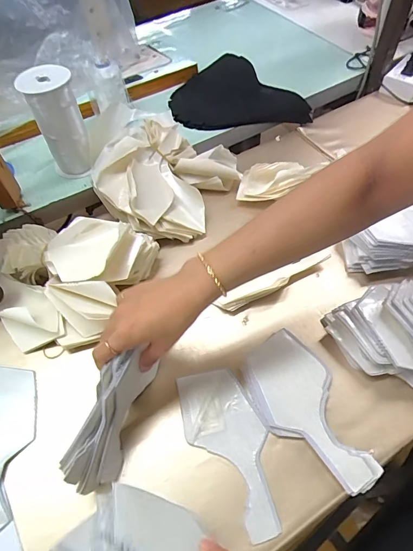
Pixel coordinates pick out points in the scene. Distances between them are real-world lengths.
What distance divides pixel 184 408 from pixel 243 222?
0.312 m

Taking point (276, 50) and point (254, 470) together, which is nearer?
point (254, 470)

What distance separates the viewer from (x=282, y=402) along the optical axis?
0.431m

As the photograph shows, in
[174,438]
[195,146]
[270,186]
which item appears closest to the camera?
[174,438]

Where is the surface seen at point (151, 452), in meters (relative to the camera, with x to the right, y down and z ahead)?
(-0.062, 0.200, 0.412)

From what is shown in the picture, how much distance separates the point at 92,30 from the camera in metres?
0.718

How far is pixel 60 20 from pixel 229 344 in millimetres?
642

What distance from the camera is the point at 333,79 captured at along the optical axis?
0.788m

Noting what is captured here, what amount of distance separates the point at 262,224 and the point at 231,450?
0.257 metres

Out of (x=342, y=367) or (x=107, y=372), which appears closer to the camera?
(x=107, y=372)

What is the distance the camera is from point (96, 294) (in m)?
0.477

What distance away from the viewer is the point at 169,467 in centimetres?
40.7

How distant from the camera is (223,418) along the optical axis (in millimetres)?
433

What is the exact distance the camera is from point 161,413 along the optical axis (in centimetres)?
44.0

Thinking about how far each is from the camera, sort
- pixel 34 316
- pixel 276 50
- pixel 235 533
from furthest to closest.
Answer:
pixel 276 50 > pixel 34 316 > pixel 235 533

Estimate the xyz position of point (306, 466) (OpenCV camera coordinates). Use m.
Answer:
(0.111, 0.213, 0.406)

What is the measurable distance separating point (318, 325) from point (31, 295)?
1.325ft

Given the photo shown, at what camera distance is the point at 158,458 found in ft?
1.346

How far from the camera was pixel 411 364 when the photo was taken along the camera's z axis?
1.404 feet

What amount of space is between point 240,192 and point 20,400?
442mm

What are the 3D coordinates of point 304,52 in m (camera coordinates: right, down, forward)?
(0.235, -0.532, 0.869)

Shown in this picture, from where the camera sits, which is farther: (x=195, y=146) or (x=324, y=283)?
(x=195, y=146)

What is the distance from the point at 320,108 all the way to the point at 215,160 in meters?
0.297
